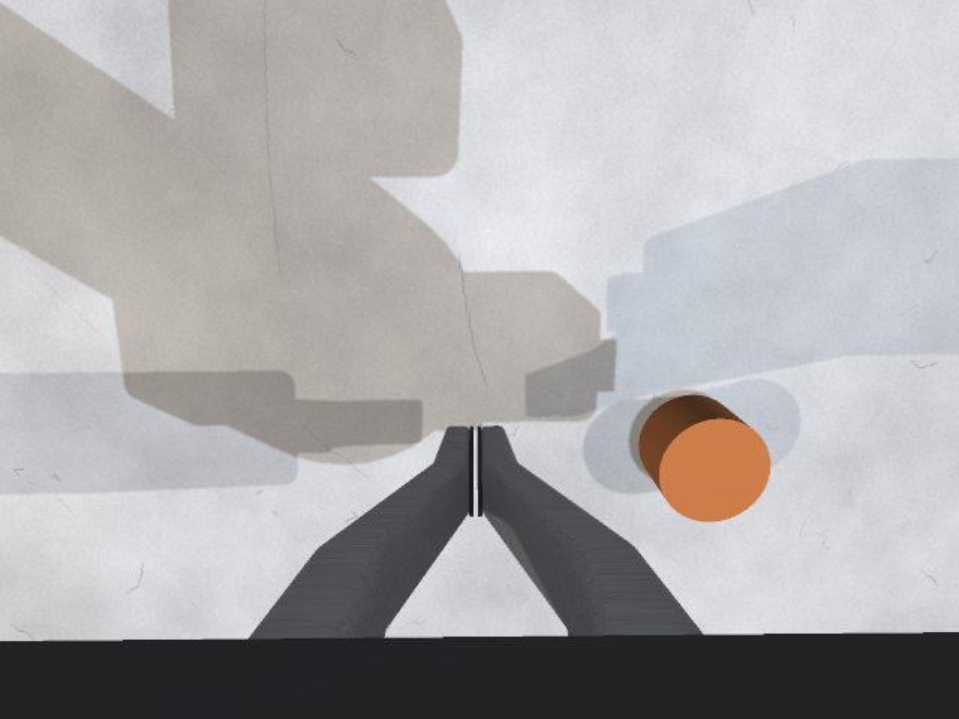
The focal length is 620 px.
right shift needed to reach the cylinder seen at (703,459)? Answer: yes
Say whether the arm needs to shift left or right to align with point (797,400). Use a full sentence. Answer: To center on point (797,400), the arm must translate right.
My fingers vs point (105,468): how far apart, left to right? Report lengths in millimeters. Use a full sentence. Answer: The lateral move that lines the hand up with point (105,468) is 111 millimeters left.
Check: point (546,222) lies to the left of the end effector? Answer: no
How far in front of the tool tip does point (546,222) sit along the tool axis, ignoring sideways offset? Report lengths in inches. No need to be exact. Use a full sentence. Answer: Projected onto the approach axis, the distance from the fingertips to point (546,222) comes to 1 inch.
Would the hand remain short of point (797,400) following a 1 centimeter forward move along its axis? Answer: yes
